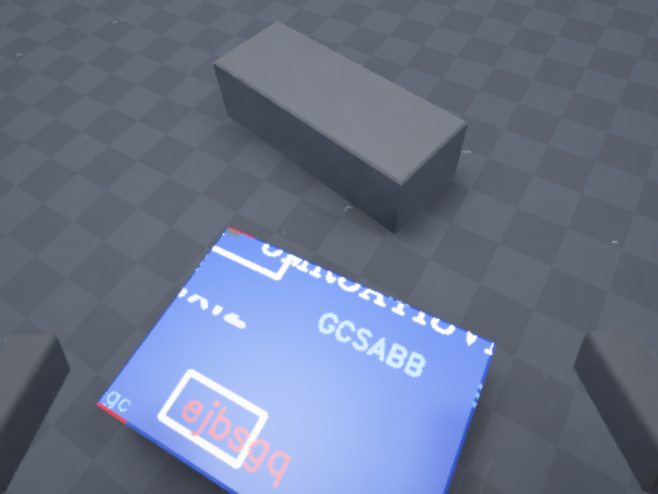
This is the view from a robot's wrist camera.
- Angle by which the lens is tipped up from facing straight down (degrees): 31
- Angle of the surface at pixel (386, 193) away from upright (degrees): 0
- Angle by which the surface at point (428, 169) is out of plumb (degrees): 1
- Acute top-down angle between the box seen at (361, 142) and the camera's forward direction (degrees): 42
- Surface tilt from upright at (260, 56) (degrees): 90
